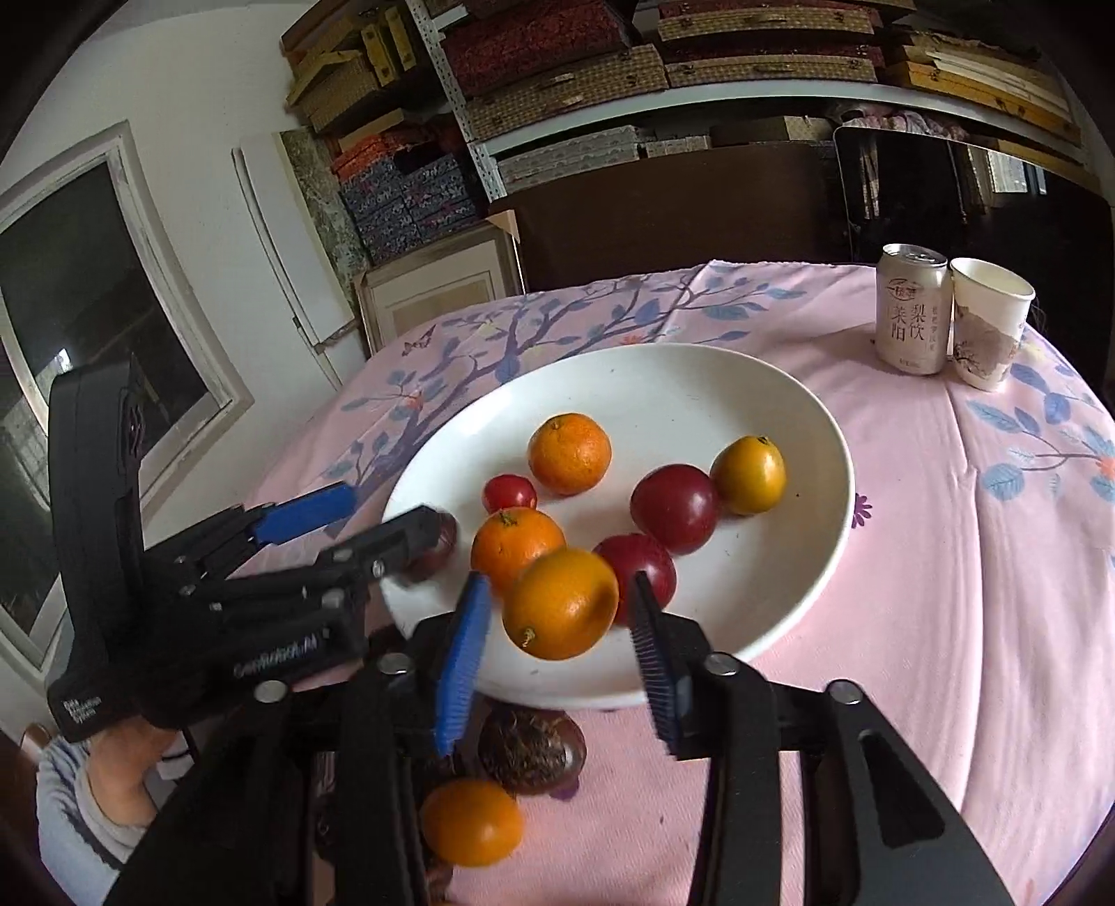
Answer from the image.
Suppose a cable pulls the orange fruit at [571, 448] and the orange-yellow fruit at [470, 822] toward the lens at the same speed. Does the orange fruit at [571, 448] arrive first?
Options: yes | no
no
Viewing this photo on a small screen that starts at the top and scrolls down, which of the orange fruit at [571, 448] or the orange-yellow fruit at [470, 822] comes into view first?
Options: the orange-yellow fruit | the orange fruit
the orange fruit
